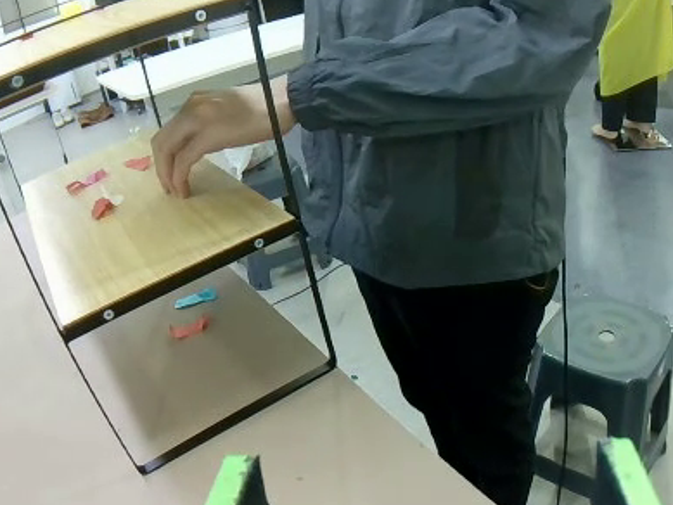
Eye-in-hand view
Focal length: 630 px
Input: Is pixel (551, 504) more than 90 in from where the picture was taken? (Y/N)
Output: N
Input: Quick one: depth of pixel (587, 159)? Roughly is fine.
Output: The depth is 2.86 m.
